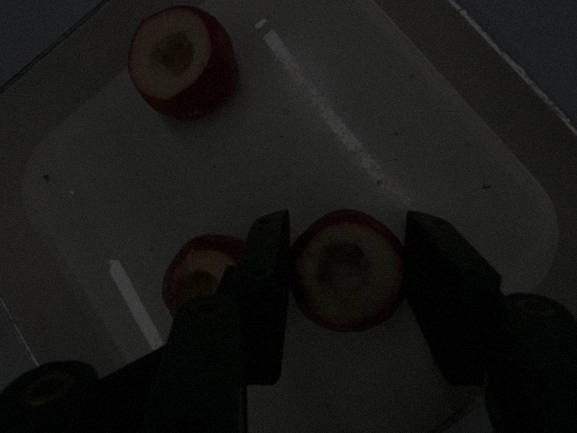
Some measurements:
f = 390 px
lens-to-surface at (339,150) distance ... 11.7 cm
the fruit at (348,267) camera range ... 8.7 cm
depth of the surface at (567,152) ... 9.1 cm
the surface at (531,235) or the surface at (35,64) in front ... the surface at (531,235)
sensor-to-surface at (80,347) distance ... 12.4 cm
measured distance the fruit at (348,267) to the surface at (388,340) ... 3.5 cm
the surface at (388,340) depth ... 10.8 cm
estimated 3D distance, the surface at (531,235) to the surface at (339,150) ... 5.8 cm
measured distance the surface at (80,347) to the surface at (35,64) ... 8.8 cm
